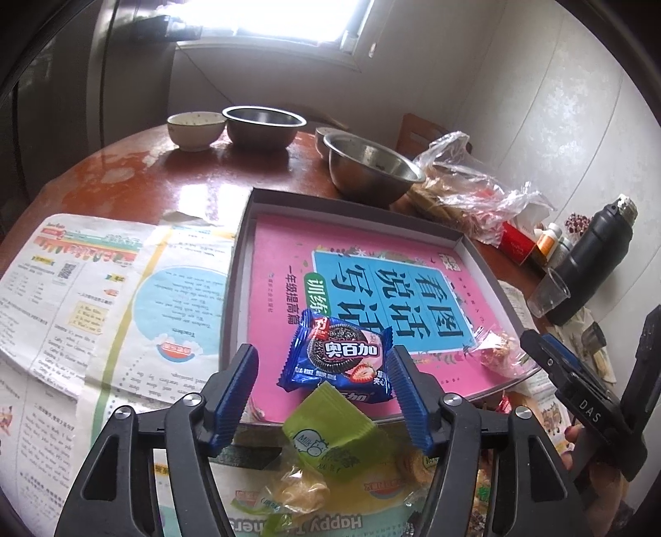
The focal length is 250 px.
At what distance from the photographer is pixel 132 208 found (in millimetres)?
232

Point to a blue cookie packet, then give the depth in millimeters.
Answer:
(336, 357), 151 millimeters

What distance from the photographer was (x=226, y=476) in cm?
10.9

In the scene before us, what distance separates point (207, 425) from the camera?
0.07 m

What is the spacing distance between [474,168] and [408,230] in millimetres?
218

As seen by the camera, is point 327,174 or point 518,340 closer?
point 518,340

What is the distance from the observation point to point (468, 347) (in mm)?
224

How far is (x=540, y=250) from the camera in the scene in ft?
1.47

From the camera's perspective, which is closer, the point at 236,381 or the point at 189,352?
the point at 236,381

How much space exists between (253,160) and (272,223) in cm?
20.9

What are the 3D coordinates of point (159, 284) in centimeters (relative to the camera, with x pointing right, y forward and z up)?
(-13.7, 18.0, -0.2)

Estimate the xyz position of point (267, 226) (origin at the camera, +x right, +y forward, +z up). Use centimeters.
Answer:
(-5.9, 25.2, 5.8)

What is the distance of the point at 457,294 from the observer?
0.28 m

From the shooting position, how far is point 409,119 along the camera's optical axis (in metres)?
0.95

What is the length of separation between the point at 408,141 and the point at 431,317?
41.78 inches

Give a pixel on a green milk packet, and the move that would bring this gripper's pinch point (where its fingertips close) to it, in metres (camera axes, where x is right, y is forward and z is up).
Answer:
(330, 439), offset (0.003, -0.022, -0.042)

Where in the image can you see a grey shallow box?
[244, 231]

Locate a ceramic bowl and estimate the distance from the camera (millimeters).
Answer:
(196, 129), 319 millimeters

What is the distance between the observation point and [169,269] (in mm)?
193

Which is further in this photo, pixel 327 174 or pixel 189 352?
pixel 327 174
